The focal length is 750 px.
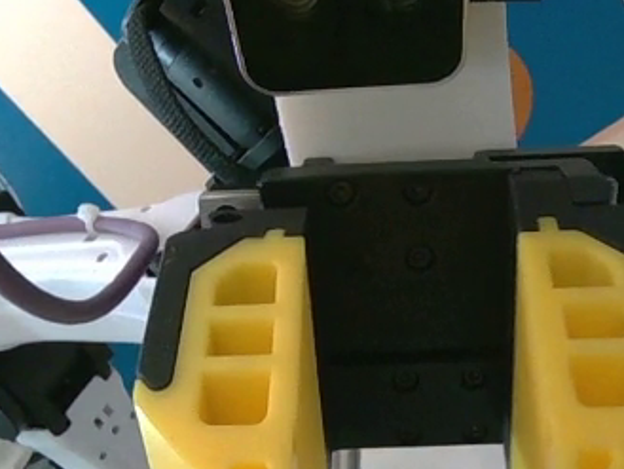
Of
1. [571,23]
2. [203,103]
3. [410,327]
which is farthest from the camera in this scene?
[571,23]

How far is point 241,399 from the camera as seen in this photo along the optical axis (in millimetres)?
116

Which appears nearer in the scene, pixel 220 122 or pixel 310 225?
pixel 310 225

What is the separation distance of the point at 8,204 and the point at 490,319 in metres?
0.365

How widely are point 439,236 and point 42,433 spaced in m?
0.391

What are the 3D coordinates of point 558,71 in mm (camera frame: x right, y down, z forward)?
(242, -159, 727)

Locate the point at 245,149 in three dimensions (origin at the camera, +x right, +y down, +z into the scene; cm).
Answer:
(-2.0, -2.6, 24.0)

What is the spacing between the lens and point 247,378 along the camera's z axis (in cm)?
11.5

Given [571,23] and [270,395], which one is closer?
[270,395]

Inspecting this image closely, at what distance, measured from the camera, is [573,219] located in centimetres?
13.4

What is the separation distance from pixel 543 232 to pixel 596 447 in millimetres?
46

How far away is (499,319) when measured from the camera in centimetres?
15.8

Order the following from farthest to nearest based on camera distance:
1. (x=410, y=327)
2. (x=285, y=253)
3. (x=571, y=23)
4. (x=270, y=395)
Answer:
(x=571, y=23), (x=410, y=327), (x=285, y=253), (x=270, y=395)

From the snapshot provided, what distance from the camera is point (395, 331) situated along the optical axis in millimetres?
162

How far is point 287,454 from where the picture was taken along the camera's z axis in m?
0.103

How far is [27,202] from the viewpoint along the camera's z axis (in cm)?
82.9

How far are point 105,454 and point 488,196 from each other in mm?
419

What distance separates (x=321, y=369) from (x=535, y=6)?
2.051 feet

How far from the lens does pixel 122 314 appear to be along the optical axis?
334 mm

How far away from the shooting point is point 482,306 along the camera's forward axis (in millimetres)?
157

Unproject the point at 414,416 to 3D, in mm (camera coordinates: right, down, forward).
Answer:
(24, 42, 168)

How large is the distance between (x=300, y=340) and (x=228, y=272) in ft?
0.069

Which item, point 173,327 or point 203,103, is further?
point 203,103
